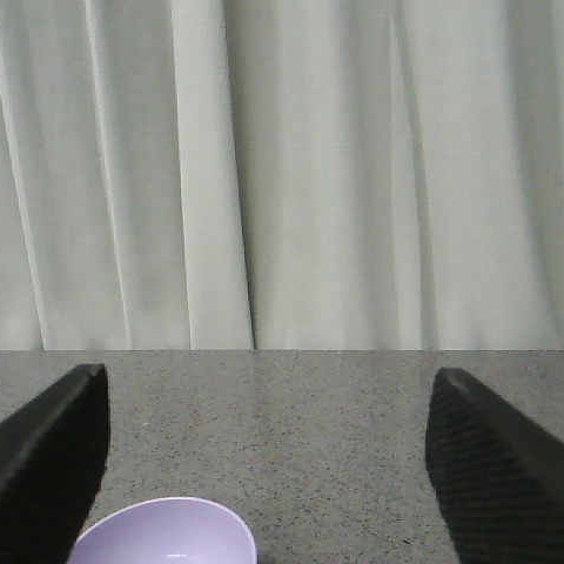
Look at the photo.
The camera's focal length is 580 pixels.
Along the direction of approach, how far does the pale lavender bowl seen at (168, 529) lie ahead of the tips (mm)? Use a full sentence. The along-axis distance from the fingertips to the pale lavender bowl seen at (168, 529) works out to 242 millimeters.
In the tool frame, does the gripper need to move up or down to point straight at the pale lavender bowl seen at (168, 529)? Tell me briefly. Move the gripper down.
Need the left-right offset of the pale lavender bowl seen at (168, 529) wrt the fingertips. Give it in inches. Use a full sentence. I need to move sideways to line up with the pale lavender bowl seen at (168, 529), and the move is 3.0 inches left.
